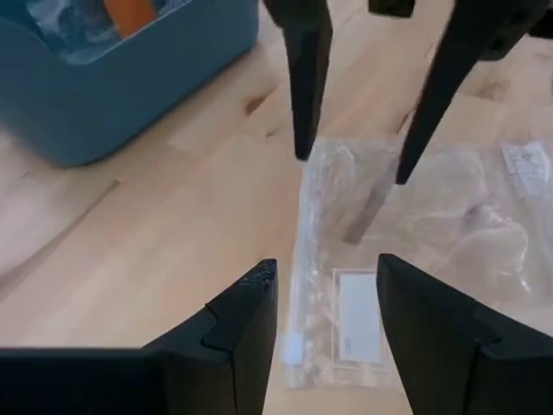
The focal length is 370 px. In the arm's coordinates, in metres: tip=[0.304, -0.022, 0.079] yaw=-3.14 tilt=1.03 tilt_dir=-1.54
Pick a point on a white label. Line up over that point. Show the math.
White label: at (356, 319)
Going straight down, the gripper lands at: (321, 373)
Gap right in the image ≈ 0.020 m
Gap up in the image ≈ 0.027 m
Image right, in the arm's axes = (cos(yaw), sin(yaw)) = (cos(-3.14), sin(-3.14)) = (-1.000, -0.002)
Image up, in the arm's axes = (-sin(yaw), cos(yaw)) = (0.002, -1.000)
Move = gap right × image right + gap up × image up = 0.020 × (-1.000, -0.002) + 0.027 × (0.002, -1.000) = (-0.020, -0.027) m
New position = tip + move = (0.304, -0.022) + (-0.020, -0.027) = (0.284, -0.049) m
Length of the move = √((-0.020)² + (-0.027)²) = 0.034 m
Lined up to begin with (within 0.02 m)? 0.034 ≥ 0.02, so no
